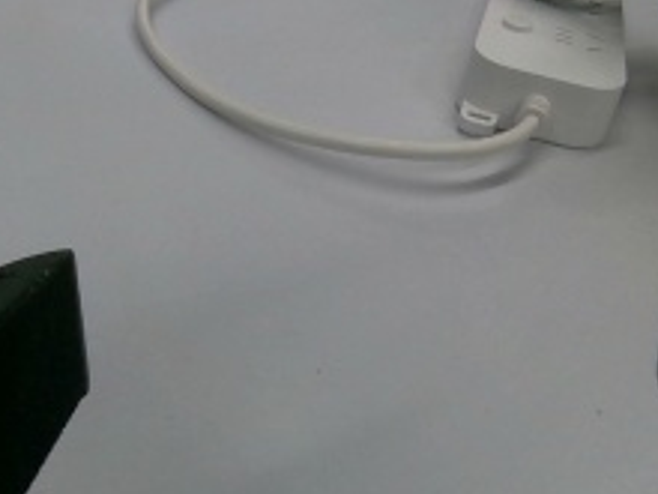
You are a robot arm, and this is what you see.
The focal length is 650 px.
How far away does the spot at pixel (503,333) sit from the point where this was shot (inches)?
Approximately 8.4in.
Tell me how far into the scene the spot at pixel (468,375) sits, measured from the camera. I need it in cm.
It's 20.0cm away.
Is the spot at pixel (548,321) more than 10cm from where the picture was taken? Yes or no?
Yes
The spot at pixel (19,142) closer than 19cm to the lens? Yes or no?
No
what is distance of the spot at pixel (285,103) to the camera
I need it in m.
0.299m from the camera.
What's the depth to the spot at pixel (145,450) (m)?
0.171m.
